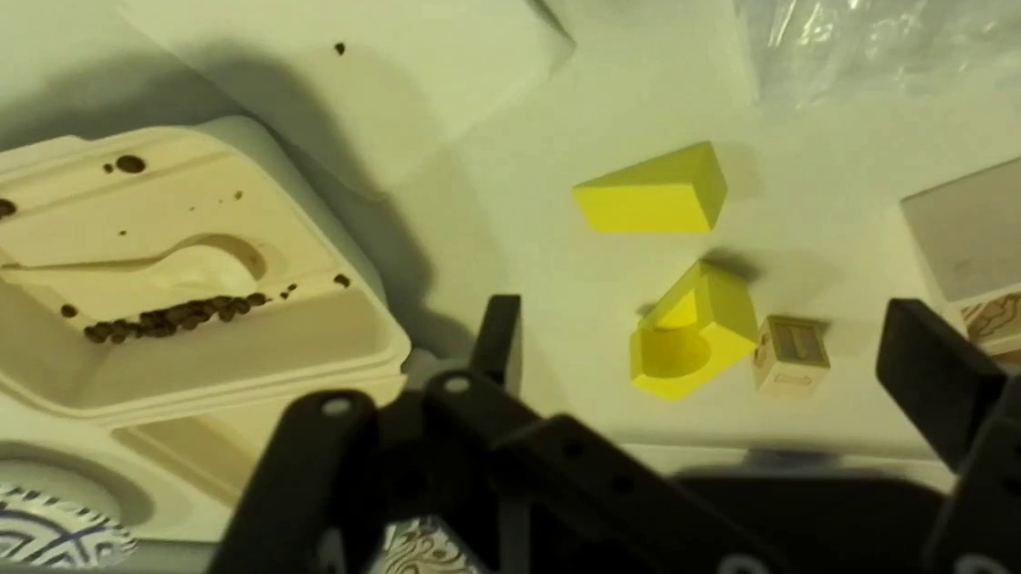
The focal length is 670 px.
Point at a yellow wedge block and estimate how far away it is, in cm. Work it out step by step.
Pixel: (650, 208)
Endpoints: (590, 225), (724, 180)
Size in pixels = √((724 − 590)² + (225 − 180)²) = 141 px
Physical size ≈ 6.5 cm
Depth = focal length × physical size / size in pixels = 670 × 6.5 / 141 = 30.9 cm
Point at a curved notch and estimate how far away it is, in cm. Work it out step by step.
Pixel: (728, 314)
Endpoints: (643, 388), (747, 284)
Size in pixels = √((747 − 643)² + (388 − 284)²) = 147 px
Physical size ≈ 7.4 cm
Depth = focal length × physical size / size in pixels = 670 × 7.4 / 147 = 33.7 cm
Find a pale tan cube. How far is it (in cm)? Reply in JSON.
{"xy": [793, 356], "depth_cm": 34.5}
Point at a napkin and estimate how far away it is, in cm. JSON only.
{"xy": [350, 26], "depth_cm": 25.0}
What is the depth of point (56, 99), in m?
0.281
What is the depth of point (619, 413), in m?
0.438
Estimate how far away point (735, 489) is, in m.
0.092
